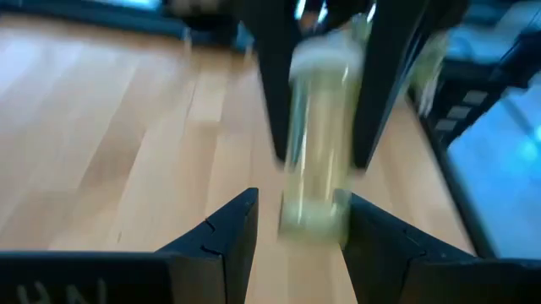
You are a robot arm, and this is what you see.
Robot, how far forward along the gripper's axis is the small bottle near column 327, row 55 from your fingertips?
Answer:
0.9 cm
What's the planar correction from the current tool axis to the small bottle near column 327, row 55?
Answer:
1.0 cm right, 5.6 cm up
